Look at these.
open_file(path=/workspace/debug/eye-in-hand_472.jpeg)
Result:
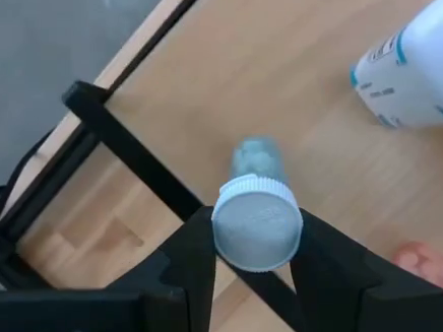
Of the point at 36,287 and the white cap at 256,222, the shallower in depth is the white cap at 256,222.
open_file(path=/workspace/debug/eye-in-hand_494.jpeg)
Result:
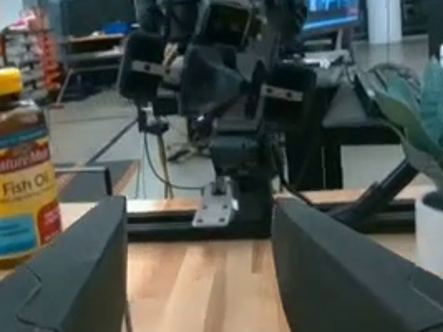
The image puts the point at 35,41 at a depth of 4895 mm.
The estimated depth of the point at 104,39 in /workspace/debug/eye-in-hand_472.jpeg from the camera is 1107 mm.
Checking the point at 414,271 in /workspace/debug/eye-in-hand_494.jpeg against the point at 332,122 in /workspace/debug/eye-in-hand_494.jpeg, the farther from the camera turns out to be the point at 332,122 in /workspace/debug/eye-in-hand_494.jpeg.
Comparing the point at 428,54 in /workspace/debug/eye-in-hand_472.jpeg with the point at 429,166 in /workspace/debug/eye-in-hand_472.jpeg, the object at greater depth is the point at 429,166 in /workspace/debug/eye-in-hand_472.jpeg.
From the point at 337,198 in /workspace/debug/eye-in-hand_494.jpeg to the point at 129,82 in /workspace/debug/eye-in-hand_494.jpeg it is 459 mm.
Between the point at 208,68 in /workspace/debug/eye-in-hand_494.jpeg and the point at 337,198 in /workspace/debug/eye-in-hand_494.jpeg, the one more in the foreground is the point at 208,68 in /workspace/debug/eye-in-hand_494.jpeg.
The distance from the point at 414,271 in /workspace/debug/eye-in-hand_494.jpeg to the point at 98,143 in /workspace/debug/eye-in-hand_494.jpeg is 4652 mm.
